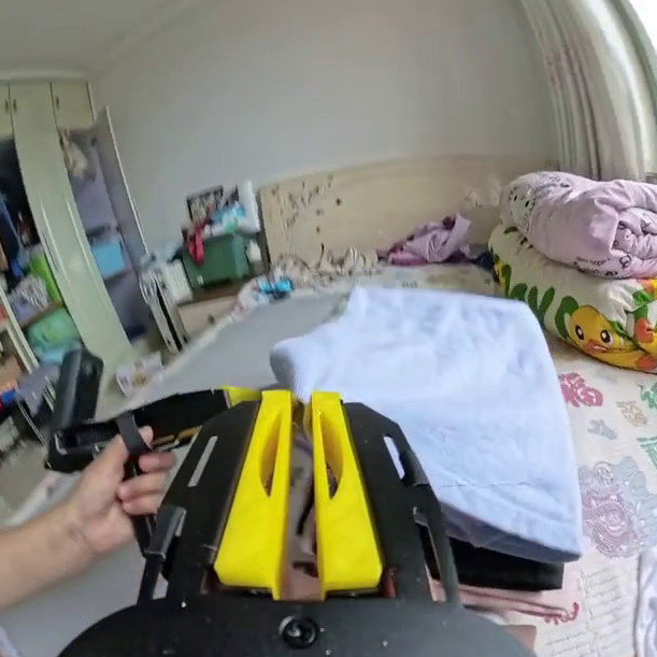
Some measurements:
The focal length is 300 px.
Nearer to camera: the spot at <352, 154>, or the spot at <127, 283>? the spot at <352, 154>
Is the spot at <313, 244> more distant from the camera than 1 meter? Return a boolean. true
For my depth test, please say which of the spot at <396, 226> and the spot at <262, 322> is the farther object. the spot at <396, 226>
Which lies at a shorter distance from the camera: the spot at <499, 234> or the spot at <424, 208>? the spot at <499, 234>
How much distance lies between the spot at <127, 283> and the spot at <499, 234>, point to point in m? 3.12 meters
